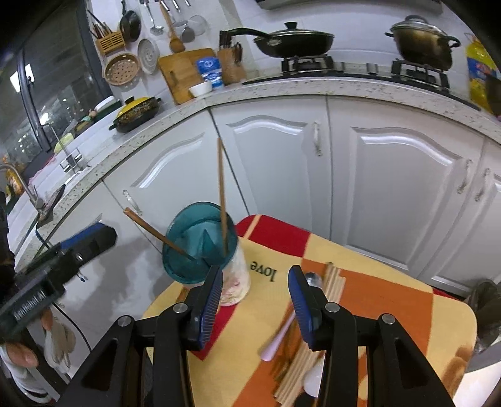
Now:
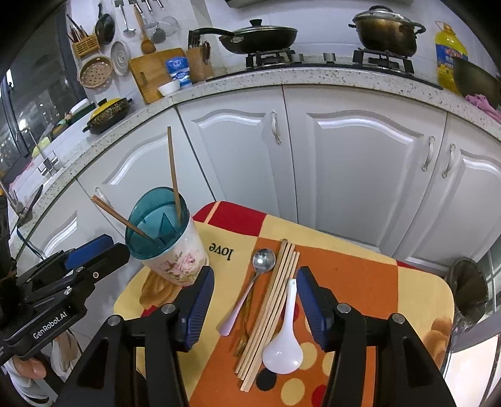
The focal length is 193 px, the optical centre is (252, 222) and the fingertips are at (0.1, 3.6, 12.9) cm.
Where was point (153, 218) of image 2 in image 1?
[192, 235]
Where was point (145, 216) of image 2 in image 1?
[184, 232]
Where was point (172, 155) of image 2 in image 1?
[220, 170]
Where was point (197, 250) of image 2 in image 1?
[242, 273]
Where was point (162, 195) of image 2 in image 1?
[204, 211]
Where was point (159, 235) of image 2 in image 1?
[201, 254]
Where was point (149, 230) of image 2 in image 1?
[188, 248]
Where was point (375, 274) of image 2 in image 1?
[414, 302]
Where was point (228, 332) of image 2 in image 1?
[270, 357]
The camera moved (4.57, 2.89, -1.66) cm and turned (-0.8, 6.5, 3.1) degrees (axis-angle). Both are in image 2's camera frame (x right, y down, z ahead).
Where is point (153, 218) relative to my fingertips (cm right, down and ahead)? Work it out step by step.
Same point in image 1: (192, 235)
Lens distortion: small
Without the rotation = (192, 235) rotated by (0.8, -6.5, -3.1) degrees = (168, 237)
Disparity in y = 237 - 218 = 19 px
Pixels from centre = 237 - 222 = 15 px
Depth = (focal length * move down - pixels from centre * move ahead) / disparity = (193 * 2.89 - 15 * (-1.66)) / 19 = (557.77 - (-24.9)) / 19 = 582.67 / 19 = 30.7 cm
Right of the camera ~ -17.4 cm
Down from the camera ~ -0.6 cm
Offset = (right, down, depth) - fingertips = (-17.4, -0.6, 30.7) - (0.1, 3.6, 12.9) = (-17.5, -4.2, 17.8) cm
If I closed now, would that point be between the fingertips? no
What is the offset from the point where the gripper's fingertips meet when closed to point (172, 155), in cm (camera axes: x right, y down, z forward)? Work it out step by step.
Same point in image 1: (220, 170)
Lens distortion: too large to triangulate
Depth by eye ~ 24.7 cm
Right of the camera ~ -11.5 cm
Down from the camera ~ -9.5 cm
Offset = (right, down, depth) - fingertips = (-11.5, -9.5, 24.7) - (0.1, 3.6, 12.9) = (-11.6, -13.1, 11.8) cm
If I closed now, would that point be between the fingertips? no
